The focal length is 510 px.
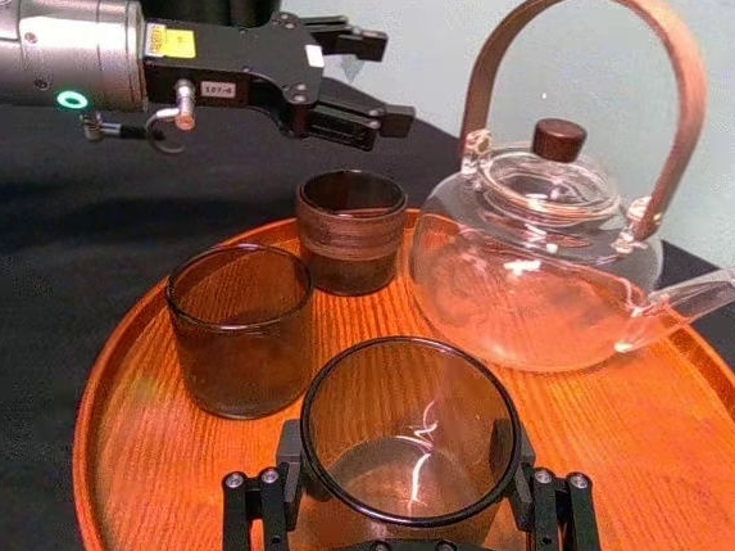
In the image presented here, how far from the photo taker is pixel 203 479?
218 mm

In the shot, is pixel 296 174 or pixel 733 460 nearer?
pixel 733 460

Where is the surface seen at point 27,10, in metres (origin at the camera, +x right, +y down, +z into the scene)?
(-0.168, -0.131, 0.256)

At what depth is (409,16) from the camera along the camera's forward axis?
641 mm

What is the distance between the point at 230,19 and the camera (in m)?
0.89

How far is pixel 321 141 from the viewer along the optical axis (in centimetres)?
57.8

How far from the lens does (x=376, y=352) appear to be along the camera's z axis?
185 mm

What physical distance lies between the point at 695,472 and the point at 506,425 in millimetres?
132

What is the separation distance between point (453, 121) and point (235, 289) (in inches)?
17.36

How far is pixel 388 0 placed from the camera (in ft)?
2.20

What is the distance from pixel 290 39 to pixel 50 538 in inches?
11.21

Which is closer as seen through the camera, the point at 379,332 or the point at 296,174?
the point at 379,332

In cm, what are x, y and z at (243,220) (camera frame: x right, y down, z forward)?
(-10.1, -4.5, 41.7)

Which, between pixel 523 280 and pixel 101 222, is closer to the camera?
pixel 523 280

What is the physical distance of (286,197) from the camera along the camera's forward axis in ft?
1.50

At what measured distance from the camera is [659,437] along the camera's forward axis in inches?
9.70

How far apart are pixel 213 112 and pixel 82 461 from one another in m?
0.53

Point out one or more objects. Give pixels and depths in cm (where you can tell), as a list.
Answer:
- round wooden tray (690, 416): 25.8 cm
- clear glass teapot (538, 256)
- ribbed glass (348, 230)
- smoky glass (408, 411)
